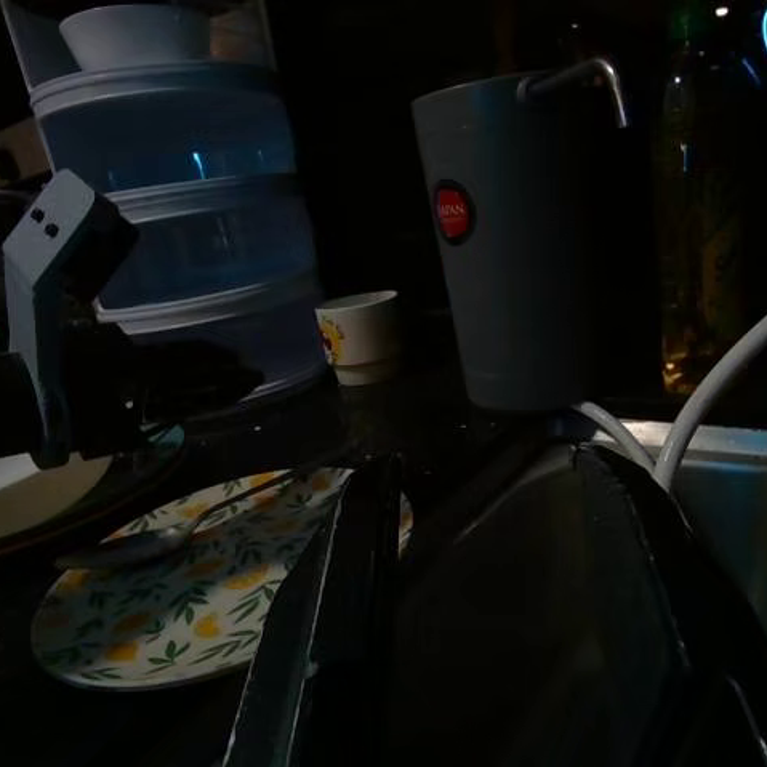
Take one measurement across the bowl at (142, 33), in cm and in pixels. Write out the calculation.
Actual size ≈ 12.3 cm
Opposite edges: (66, 42), (209, 27)
Apparent size = √((209 - 66)² + (42 - 27)²) = 144 px
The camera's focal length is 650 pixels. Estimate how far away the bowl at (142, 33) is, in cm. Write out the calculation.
Depth = focal length × actual size / apparent size = 650 × 12.3 / 144 = 55.5 cm
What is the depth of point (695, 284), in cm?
43.2
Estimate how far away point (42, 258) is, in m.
0.261
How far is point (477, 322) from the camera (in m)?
0.481
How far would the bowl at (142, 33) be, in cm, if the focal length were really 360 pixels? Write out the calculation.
Depth = focal length × actual size / apparent size = 360 × 12.3 / 144 = 30.8 cm
